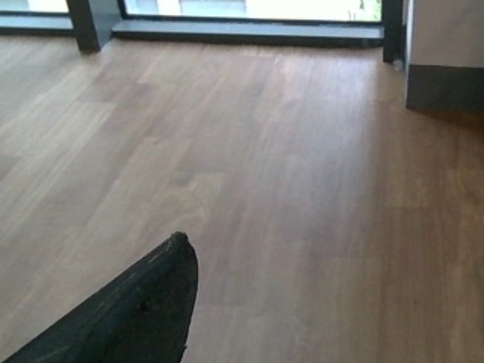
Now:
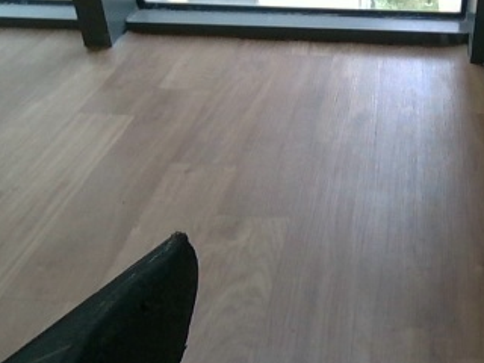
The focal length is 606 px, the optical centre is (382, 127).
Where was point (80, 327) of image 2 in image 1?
on the gripper
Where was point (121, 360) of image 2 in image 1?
on the gripper
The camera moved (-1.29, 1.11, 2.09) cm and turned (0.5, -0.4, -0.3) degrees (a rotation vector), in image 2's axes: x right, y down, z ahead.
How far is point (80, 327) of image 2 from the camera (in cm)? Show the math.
In image 1: it moves with the camera, so can't triangulate
Depth by eye ≈ 7.5 cm
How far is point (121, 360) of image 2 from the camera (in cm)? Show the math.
In image 1: it moves with the camera, so can't triangulate
Depth by eye ≈ 7.6 cm
